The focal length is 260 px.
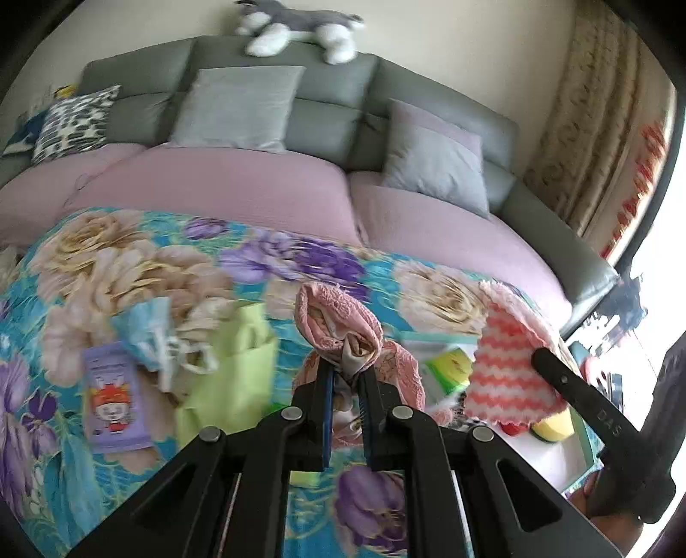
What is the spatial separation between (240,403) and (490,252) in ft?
2.12

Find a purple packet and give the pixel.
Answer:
(113, 400)

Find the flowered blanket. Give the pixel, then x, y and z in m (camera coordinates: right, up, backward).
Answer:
[128,265], at (-0.270, 0.038, -0.252)

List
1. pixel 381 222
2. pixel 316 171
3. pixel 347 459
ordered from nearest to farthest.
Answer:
pixel 347 459 < pixel 381 222 < pixel 316 171

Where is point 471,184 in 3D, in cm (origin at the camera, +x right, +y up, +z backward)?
(43.9, 37.3, -75.4)

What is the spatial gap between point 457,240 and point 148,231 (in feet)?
2.06

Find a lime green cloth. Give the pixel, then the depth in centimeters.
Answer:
(239, 365), 18.7 centimeters

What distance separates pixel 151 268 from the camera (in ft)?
0.87

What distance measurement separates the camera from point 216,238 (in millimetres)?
342

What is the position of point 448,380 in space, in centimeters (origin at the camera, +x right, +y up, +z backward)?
(10.9, -8.7, -24.4)

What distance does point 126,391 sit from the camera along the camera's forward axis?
0.16 metres

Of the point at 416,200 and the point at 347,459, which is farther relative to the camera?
the point at 416,200

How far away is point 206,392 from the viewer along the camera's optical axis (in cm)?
17.3

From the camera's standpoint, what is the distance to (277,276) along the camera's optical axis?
32.2 cm

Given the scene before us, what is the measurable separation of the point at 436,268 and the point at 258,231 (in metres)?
0.31

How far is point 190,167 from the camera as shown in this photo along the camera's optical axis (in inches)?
19.46

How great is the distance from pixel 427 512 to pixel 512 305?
191 mm

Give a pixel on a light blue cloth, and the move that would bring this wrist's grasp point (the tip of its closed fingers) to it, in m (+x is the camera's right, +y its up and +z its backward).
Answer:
(144,326), offset (-0.147, 0.012, -0.025)

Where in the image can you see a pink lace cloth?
[339,313]

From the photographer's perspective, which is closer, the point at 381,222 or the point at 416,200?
the point at 381,222

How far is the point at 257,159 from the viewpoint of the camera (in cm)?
60.2

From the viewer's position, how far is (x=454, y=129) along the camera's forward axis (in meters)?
0.75
